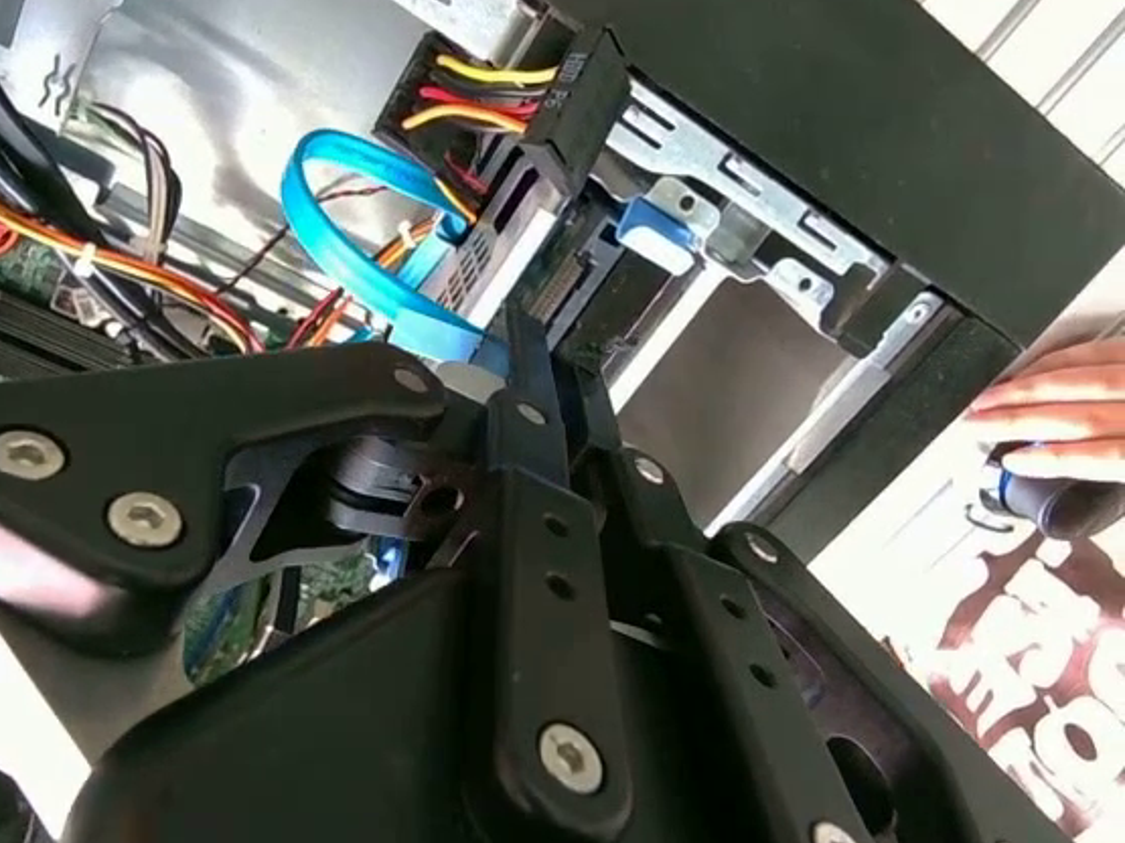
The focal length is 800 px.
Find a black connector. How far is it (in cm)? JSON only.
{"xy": [562, 100], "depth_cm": 12.8}
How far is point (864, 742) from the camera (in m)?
0.096
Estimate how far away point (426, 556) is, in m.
0.113
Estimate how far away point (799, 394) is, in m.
0.205
